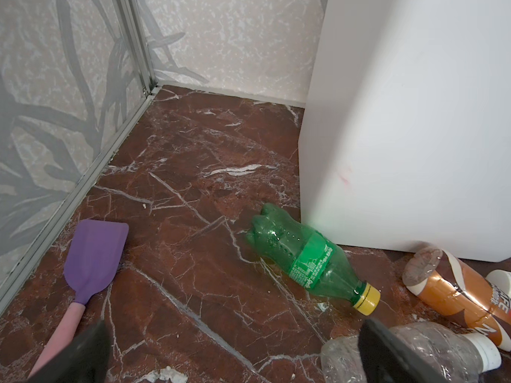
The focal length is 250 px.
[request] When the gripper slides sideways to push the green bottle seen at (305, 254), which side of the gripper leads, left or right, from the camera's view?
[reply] right
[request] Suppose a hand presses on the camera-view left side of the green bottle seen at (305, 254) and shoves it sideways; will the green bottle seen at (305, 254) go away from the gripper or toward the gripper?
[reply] away from the gripper
